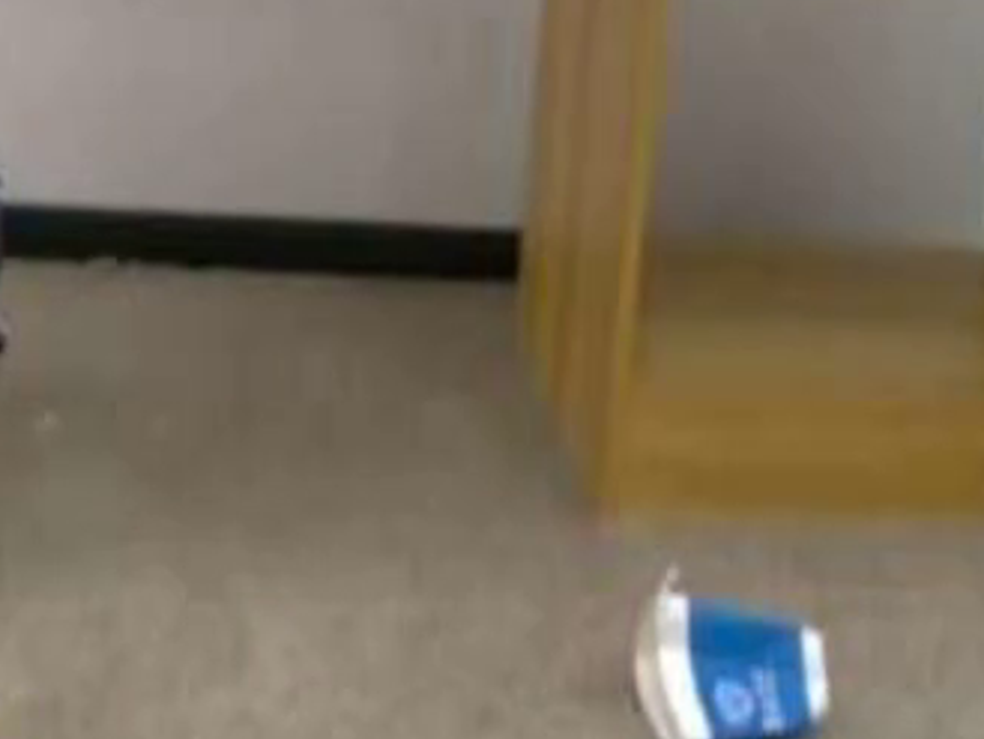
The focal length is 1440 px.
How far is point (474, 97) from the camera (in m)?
1.634
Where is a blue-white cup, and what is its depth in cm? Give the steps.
Location: (731, 668)
Edges: (631, 651), (826, 717)
Apparent span = √((826 − 631)² + (717 − 651)²) = 206 px
Actual span ≈ 13.5 cm
Distance = focal length × actual span ÷ apparent span = 1440 × 13.5 ÷ 206 = 94.4 cm
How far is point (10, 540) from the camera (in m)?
1.089
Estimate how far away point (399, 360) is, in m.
1.456
